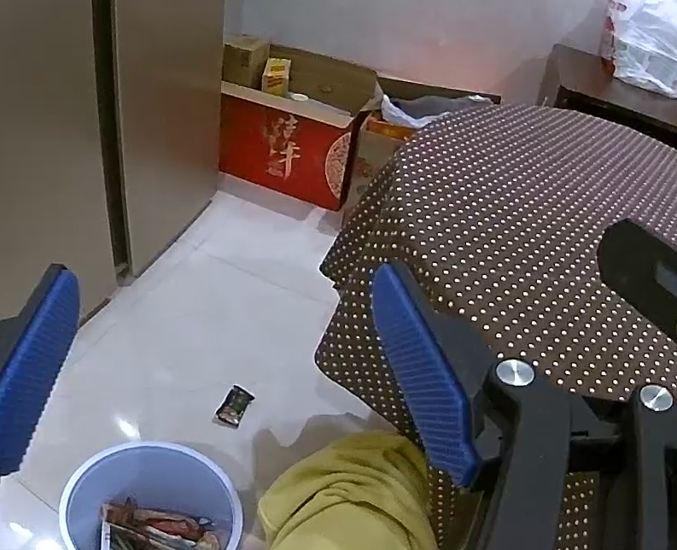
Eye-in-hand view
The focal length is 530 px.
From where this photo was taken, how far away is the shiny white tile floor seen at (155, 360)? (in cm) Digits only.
112.1
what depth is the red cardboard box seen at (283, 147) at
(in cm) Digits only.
155.3
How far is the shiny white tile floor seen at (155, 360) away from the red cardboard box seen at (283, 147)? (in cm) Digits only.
76.4
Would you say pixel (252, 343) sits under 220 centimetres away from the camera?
Yes.
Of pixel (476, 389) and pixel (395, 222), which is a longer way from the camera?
pixel (395, 222)
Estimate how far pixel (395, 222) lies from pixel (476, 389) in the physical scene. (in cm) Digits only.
38.7
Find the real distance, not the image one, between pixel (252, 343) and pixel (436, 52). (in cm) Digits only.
97.7
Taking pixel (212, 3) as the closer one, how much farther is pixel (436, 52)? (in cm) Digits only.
33.9
